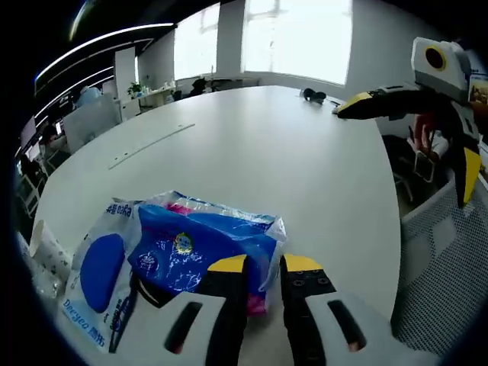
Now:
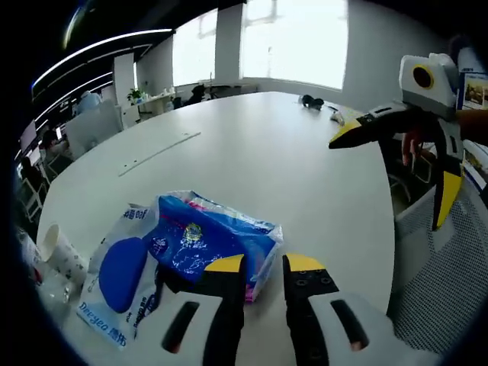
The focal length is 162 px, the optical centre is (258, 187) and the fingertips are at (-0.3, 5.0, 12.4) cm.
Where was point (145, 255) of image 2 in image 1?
[122, 253]
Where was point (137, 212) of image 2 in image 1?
[119, 207]
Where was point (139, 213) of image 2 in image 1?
[120, 208]
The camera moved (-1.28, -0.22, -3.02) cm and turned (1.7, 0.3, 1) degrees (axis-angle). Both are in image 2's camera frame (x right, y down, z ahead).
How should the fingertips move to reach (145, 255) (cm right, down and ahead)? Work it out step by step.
In image 1: (122, 253)
Lens distortion: too large to triangulate
Depth ≈ 15.2 cm
Right of the camera ≈ -14.2 cm
Down from the camera ≈ 8.6 cm
Offset = (right, down, depth) - fingertips = (-14.2, 8.6, 15.2) - (-0.3, 5.0, 12.4) = (-13.9, 3.6, 2.8) cm
Between the fingers? no
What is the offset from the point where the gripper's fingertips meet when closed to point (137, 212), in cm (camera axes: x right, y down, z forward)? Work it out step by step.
In image 1: (119, 207)
Lens distortion: too large to triangulate
Depth ≈ 19.3 cm
Right of the camera ≈ -18.4 cm
Down from the camera ≈ 3.8 cm
Offset = (right, down, depth) - fingertips = (-18.4, 3.8, 19.3) - (-0.3, 5.0, 12.4) = (-18.1, -1.2, 6.9) cm
Between the fingers? no
